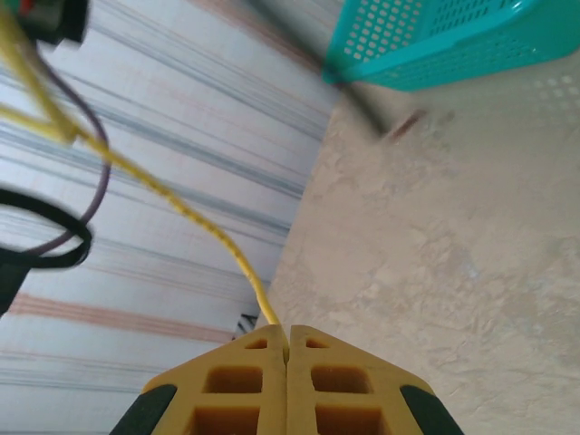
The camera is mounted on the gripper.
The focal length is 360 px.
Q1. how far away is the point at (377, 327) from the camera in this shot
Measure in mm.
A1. 376

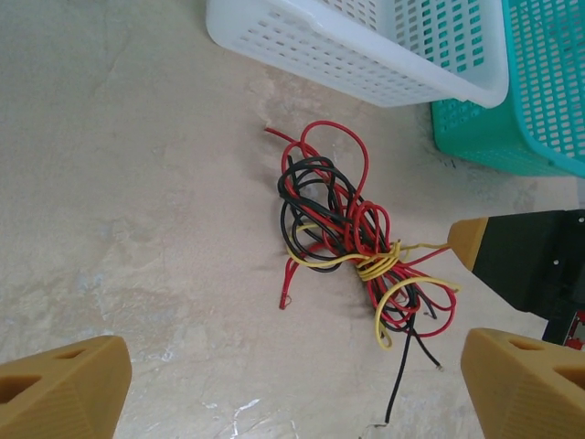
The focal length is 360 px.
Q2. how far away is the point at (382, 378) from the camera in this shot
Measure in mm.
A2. 309

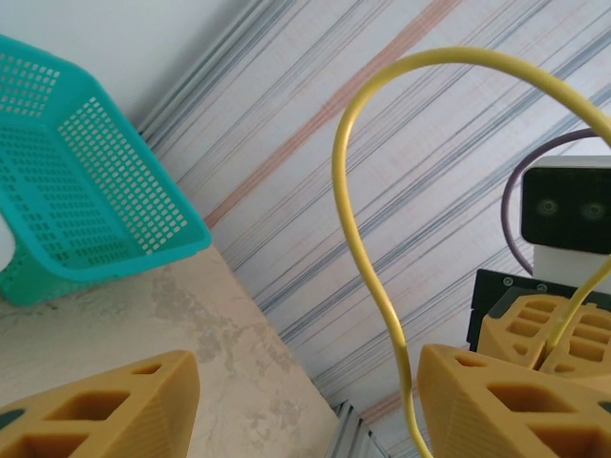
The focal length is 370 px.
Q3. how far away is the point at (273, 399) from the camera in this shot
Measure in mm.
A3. 580

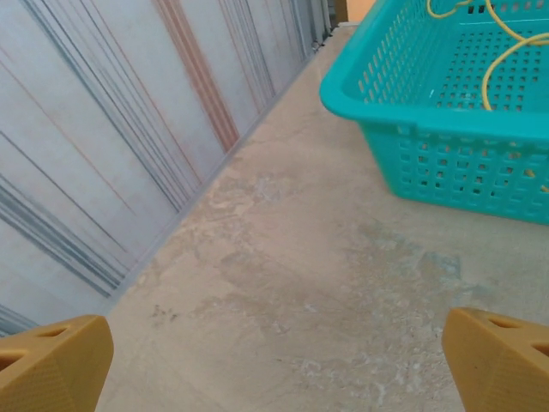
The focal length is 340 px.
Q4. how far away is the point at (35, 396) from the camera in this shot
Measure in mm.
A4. 67

